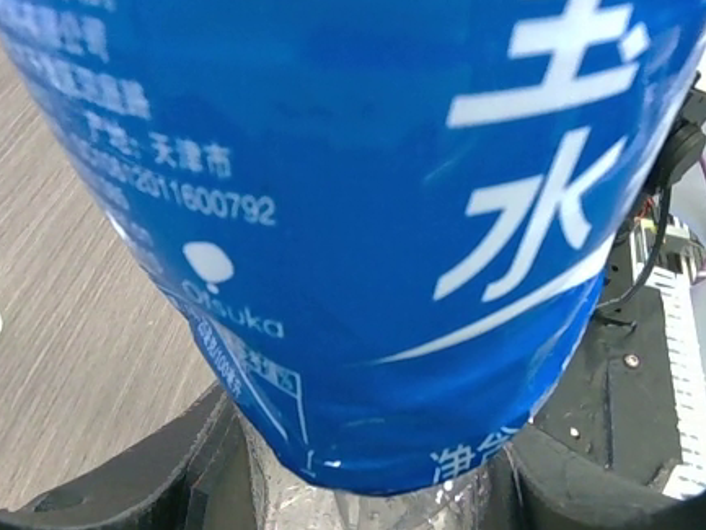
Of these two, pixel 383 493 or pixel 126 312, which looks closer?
pixel 383 493

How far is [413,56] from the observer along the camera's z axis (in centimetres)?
4.4

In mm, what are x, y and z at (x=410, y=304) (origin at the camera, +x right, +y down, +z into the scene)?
(5, 4, 58)

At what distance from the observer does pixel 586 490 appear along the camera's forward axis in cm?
7.6

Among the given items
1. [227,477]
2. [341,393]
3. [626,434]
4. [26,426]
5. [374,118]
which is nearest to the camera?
[374,118]

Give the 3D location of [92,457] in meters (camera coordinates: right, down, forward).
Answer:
(-0.139, 0.102, 0.338)

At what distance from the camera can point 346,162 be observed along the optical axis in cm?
4.8

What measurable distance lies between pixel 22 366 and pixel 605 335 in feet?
1.222

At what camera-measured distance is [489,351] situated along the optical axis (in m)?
0.066

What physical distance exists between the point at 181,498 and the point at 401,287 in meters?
0.041

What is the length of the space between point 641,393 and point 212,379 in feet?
0.901

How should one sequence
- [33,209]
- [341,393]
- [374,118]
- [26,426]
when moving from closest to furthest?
[374,118], [341,393], [26,426], [33,209]

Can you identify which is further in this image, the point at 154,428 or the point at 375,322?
the point at 154,428

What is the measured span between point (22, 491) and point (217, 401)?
0.869 feet

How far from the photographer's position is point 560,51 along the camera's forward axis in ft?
0.149

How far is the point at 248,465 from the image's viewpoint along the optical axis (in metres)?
0.115

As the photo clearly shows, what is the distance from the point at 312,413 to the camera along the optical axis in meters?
0.071

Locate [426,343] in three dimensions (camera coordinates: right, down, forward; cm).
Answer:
(0.7, 0.8, 6.2)

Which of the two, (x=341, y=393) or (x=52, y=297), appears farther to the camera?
(x=52, y=297)

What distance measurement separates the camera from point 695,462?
0.380 meters

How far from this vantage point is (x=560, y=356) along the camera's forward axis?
0.077 meters

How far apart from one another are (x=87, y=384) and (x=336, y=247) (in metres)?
0.354

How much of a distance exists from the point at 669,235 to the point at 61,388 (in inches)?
18.29
